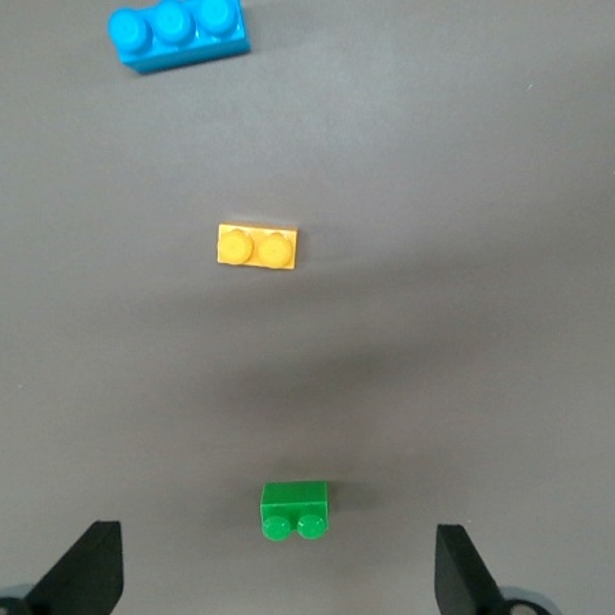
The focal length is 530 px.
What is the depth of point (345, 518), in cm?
54.3
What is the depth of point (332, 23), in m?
0.413
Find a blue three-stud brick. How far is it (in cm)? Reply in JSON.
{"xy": [176, 33], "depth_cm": 36.8}
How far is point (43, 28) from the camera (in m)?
0.410
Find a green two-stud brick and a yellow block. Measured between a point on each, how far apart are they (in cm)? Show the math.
Green two-stud brick: at (293, 506), depth ~ 49.5 cm
Yellow block: at (243, 245), depth ~ 42.0 cm
Difference across the image ~ 23.3 cm
Depth difference = 49.5 - 42.0 = 7.5 cm
Straight-line distance = sqrt(difference across the image**2 + depth difference**2) = sqrt(23.3**2 + 7.5**2) = 24.5 cm
